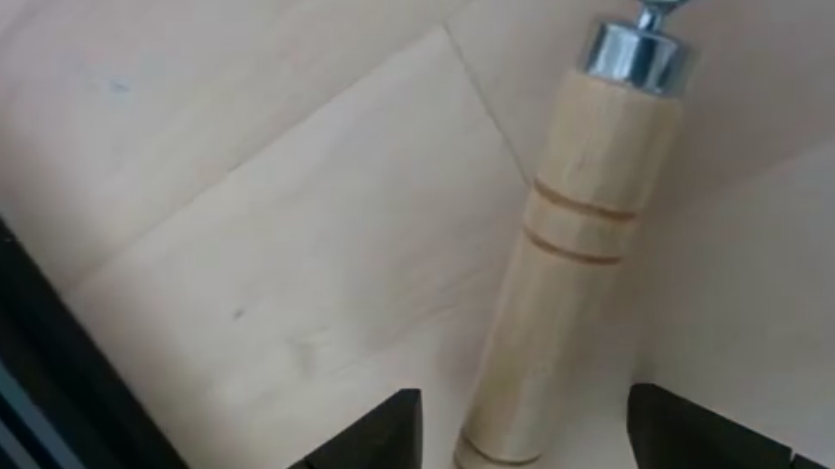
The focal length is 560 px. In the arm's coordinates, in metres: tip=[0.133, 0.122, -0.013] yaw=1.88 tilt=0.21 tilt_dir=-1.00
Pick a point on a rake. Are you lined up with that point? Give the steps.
Rake: at (556, 303)
Going straight down, the gripper lands at: (522, 405)
Error right in the picture ≈ 0.006 m
Error up in the picture ≈ 0.028 m
Picture right, in the arm's axes = (cos(yaw), sin(yaw)) = (cos(1.88), sin(1.88)) = (-0.304, 0.953)
Picture up, in the arm's axes = (-sin(yaw), cos(yaw)) = (-0.953, -0.304)
Move = error right × picture right + error up × picture up = 0.006 × (-0.304, 0.953) + 0.028 × (-0.953, -0.304) = (-0.029, -0.003) m
New position = tip + move = (0.133, 0.122) + (-0.029, -0.003) = (0.104, 0.119) m
Length of the move = √((-0.029)² + (-0.003)²) = 0.029 m
Lined up (within 0.02 m)? 0.029 ≥ 0.02, so no
